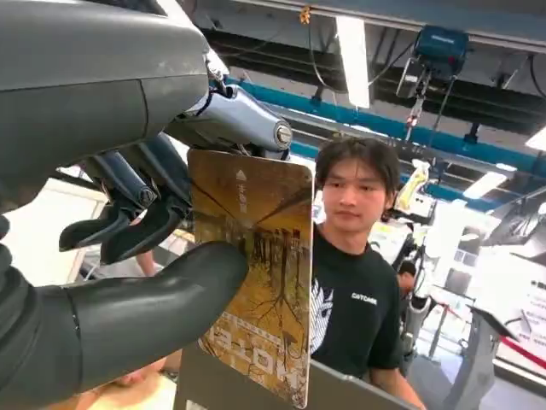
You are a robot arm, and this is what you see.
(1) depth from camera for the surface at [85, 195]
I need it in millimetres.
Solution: That's 651 millimetres.
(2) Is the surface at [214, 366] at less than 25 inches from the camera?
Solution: Yes
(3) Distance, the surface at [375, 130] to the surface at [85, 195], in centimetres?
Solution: They're about 376.1 centimetres apart.
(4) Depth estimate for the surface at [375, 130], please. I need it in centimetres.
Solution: 402.6 centimetres, roughly.
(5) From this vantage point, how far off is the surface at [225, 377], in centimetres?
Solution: About 29.0 centimetres from the camera.
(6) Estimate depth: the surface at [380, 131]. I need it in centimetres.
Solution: Depth: 401.4 centimetres.
